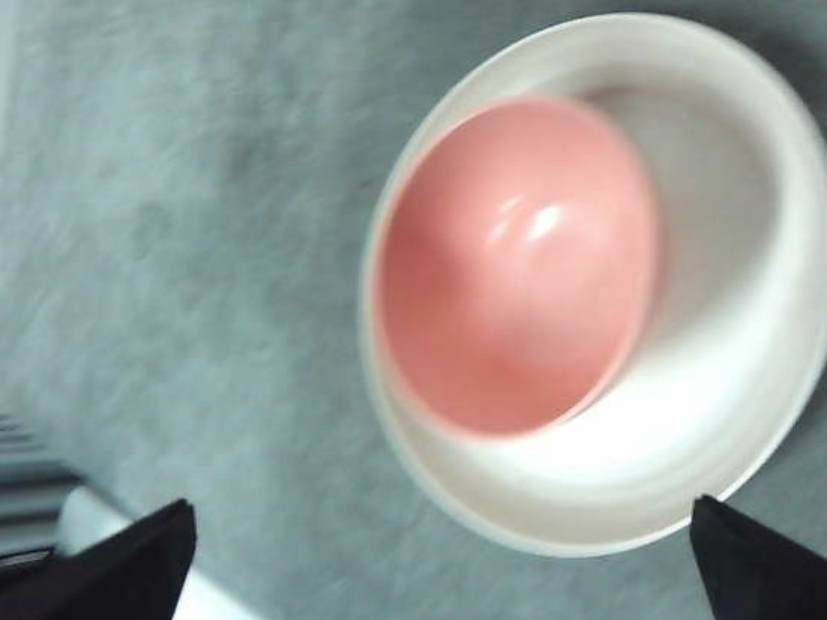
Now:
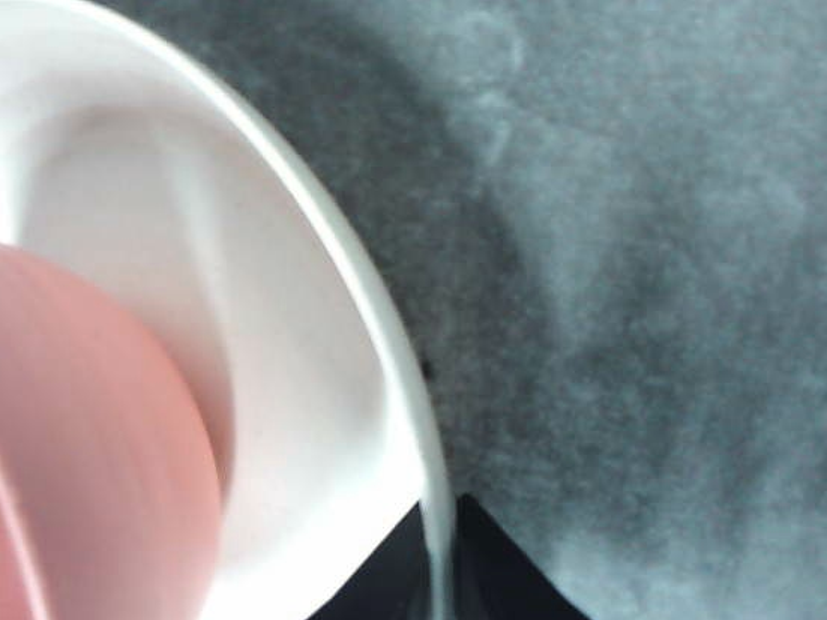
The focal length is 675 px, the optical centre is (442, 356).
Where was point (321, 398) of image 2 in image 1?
[738, 229]
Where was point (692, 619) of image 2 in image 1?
out of view
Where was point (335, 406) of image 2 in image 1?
[748, 232]
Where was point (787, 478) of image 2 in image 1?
out of view
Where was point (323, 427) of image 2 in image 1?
[736, 246]
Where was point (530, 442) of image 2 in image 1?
out of view
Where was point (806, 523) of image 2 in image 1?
out of view
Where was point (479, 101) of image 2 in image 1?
out of view
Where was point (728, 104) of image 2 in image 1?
out of view
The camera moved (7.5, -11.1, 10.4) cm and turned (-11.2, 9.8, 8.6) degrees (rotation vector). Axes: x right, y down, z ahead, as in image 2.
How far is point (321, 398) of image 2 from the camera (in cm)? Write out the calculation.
Match in image 1: (738, 229)
Lens distortion: small
Without the rotation = (738, 229) rotated by (11.2, -9.8, -8.6) degrees = (591, 61)
Parallax in y = 61 - 398 = -337 px
Pixels from centre = 61 - 356 = -295 px
Depth = (focal length * move down - pixels from centre * move ahead) / parallax = (675 * (-11.1) - (-295) * 10.4) / (-337) = (-7492.5 - (-3068)) / (-337) = -4424.5 / (-337) = 13.1 cm
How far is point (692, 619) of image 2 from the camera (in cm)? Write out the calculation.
Match in image 1: out of view, so can't triangulate
Depth by eye: about 11.5 cm
